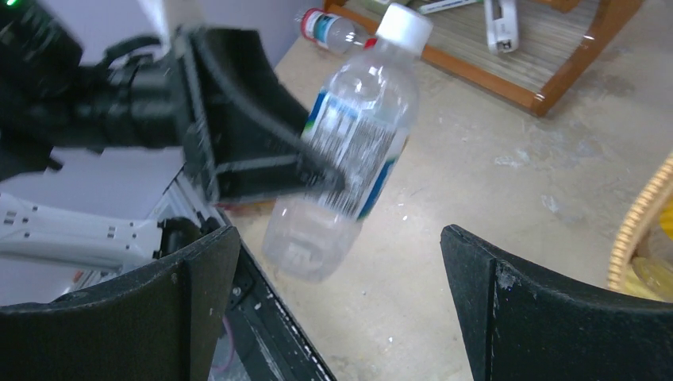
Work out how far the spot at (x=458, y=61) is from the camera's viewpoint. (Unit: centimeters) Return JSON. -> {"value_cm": 50.4}
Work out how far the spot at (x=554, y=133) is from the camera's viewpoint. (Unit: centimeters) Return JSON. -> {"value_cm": 42.5}
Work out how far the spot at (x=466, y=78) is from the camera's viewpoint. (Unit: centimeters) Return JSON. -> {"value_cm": 49.1}
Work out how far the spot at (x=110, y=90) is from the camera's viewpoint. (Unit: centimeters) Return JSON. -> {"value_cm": 21.3}
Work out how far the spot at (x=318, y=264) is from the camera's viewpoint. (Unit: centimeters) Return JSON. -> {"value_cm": 24.7}
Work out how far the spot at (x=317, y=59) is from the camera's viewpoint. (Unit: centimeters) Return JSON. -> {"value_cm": 70.3}
